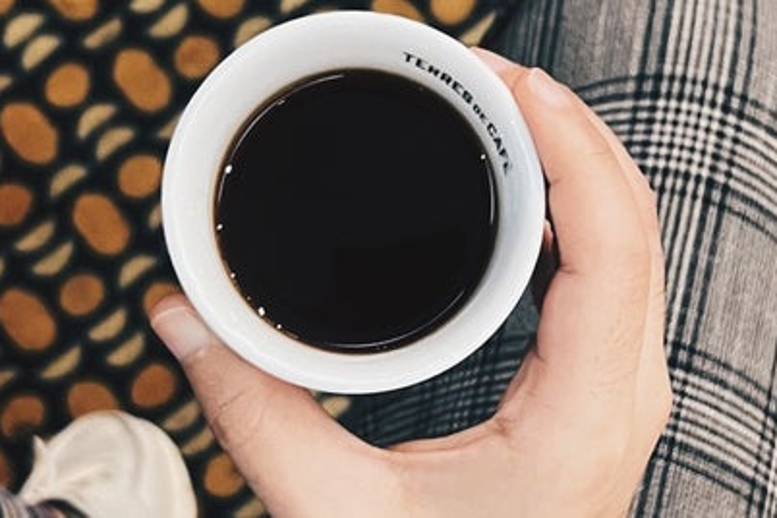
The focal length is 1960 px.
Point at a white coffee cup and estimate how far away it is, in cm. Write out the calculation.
Position in the image: (275, 78)
Edge pixels: (186, 109), (526, 283)
Size in pixels = √((526 - 186)² + (283 - 109)²) = 382 px
Actual size ≈ 8.3 cm
Distance = focal length · actual size / size in pixels = 1960 · 8.3 / 382 = 42.6 cm
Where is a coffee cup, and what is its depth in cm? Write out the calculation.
Position in the image: (352, 201)
Edge pixels: (213, 74), (491, 333)
Size in pixels = √((491 - 213)² + (333 - 74)²) = 380 px
Actual size ≈ 8.7 cm
Distance = focal length · actual size / size in pixels = 1960 · 8.7 / 380 = 44.9 cm
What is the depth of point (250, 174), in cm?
44.7
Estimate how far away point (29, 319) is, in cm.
68.6
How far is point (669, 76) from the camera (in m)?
0.555
